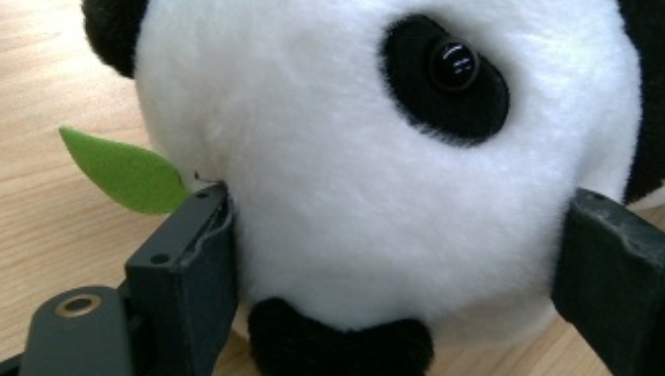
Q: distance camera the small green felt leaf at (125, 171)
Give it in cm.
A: Somewhere near 10.6 cm.
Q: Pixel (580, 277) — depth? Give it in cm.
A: It's roughly 7.2 cm from the lens.
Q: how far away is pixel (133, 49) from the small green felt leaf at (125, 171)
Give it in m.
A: roughly 0.028 m
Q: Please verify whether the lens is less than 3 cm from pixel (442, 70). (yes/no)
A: No
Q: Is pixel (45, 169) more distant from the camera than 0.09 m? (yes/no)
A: Yes
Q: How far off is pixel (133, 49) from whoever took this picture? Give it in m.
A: The camera is 0.100 m from pixel (133, 49).
